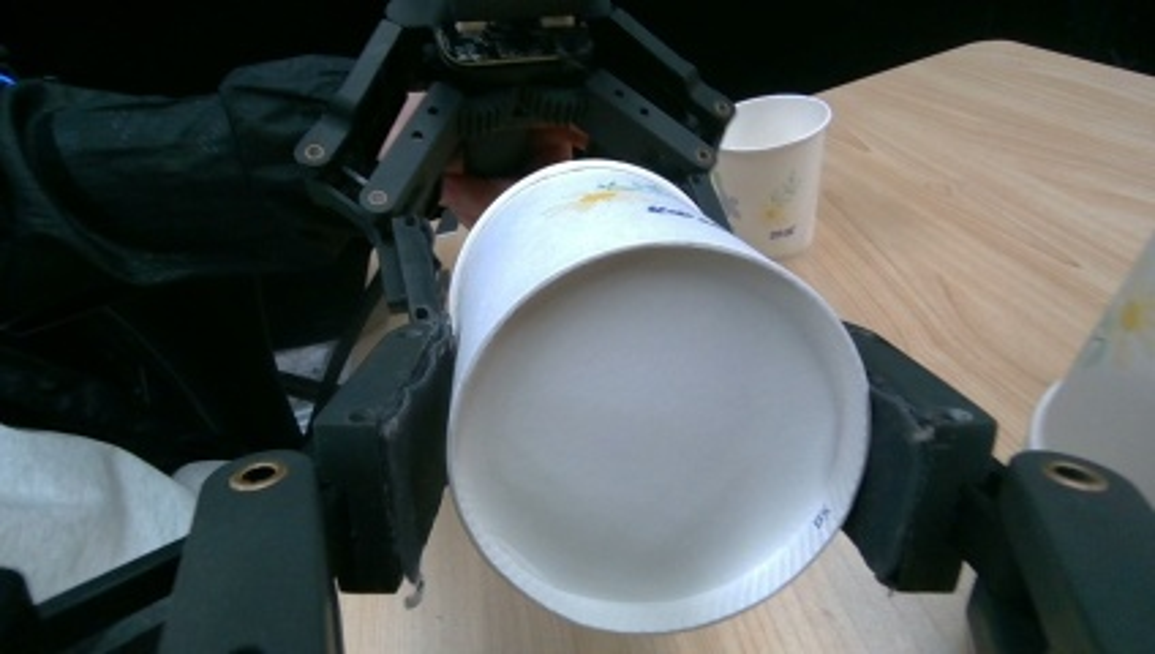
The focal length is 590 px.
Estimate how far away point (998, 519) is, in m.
0.07
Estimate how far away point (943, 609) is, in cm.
19.9
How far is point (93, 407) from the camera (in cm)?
33.4
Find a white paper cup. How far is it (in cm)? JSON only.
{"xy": [660, 410], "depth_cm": 7.6}
